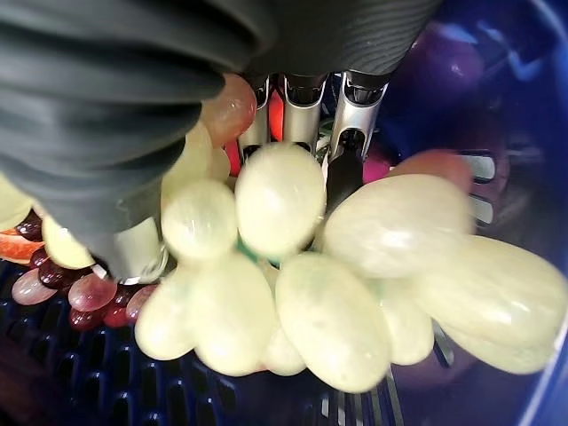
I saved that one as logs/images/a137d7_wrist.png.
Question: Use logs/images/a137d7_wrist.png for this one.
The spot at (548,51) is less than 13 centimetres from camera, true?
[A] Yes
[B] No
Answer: [A]

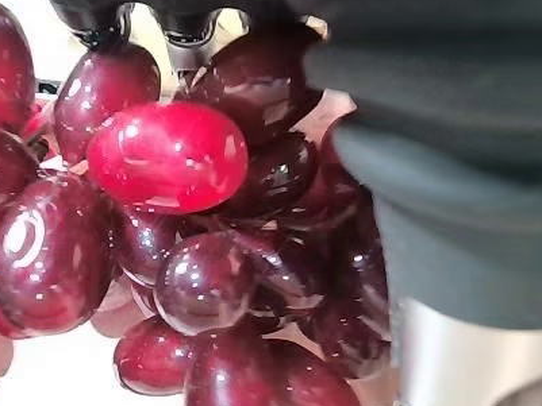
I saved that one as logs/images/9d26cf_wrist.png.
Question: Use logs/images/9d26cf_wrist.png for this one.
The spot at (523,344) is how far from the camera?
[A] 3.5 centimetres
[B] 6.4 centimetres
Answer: [B]

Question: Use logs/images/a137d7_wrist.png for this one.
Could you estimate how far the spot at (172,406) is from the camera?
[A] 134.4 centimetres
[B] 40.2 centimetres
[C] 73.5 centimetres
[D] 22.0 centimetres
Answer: [D]

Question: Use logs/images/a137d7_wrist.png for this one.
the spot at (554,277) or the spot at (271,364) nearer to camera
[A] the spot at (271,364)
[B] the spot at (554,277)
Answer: [B]

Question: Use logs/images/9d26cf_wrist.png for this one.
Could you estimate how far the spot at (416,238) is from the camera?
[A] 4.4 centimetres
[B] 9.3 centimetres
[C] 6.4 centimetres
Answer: [C]

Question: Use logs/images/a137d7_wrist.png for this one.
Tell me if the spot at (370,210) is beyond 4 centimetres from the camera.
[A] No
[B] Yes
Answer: [B]

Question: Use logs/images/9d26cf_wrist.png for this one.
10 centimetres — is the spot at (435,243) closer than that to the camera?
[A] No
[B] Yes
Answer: [B]

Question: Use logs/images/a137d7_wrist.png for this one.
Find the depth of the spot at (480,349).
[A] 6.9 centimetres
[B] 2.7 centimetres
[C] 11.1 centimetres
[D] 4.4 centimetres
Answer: [A]

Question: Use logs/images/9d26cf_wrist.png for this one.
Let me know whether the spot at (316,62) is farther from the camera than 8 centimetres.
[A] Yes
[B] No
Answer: [B]

